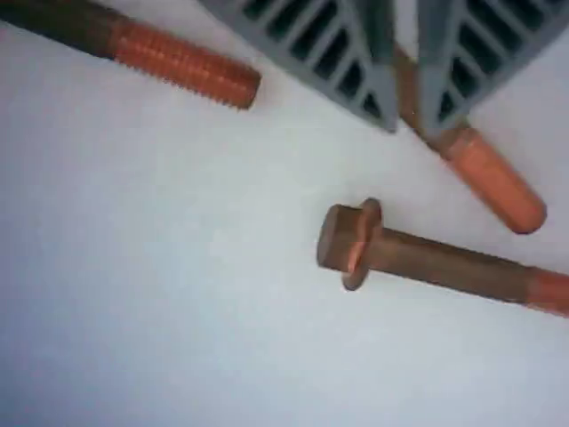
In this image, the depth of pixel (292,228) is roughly 19.1 centimeters.
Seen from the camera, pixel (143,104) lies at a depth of 19.9 centimeters.
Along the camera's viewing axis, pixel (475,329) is 17.3 centimeters out.
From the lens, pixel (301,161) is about 20.2 centimeters away.
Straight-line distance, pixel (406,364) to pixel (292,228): 7.5 centimeters.
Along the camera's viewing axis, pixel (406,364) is 16.6 centimeters out.
